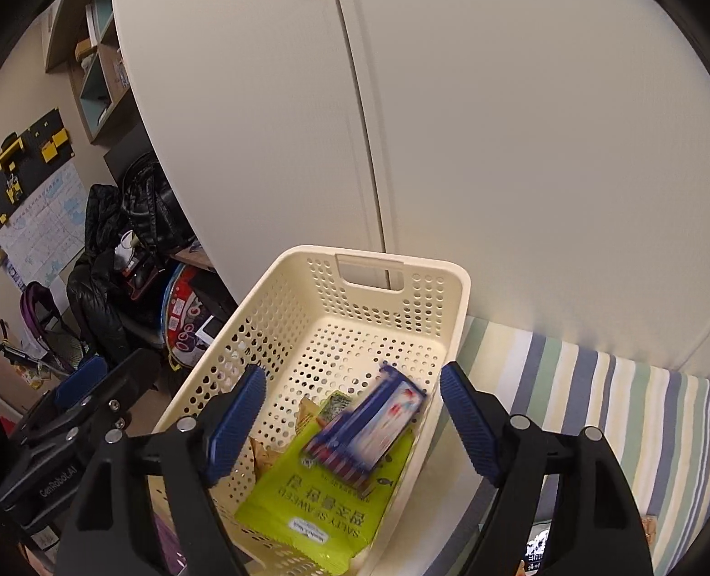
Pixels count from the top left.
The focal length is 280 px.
The image puts the blue cracker pack at (368, 434) at a depth of 18.2 cm.
Checking the green seaweed packet at (318, 502) against the cream perforated basket at (336, 288), the farther from the camera turns out to be the cream perforated basket.
From the lens, the surface at (525, 306) is about 26.0 cm away.
